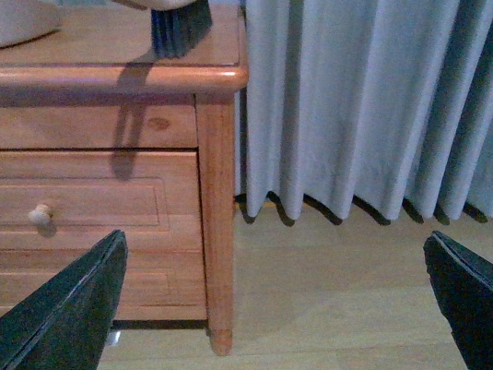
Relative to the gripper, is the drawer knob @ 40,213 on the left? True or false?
true

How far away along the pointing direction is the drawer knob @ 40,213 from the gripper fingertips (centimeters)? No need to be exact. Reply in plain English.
Measured along the approach axis, the fingertips are short of the drawer knob @ 40,213 by 27 centimeters.

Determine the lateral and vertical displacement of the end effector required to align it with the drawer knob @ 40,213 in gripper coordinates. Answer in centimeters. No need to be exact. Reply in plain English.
The alignment correction needed for the drawer knob @ 40,213 in the gripper's own frame is 25 centimeters left and 20 centimeters down.

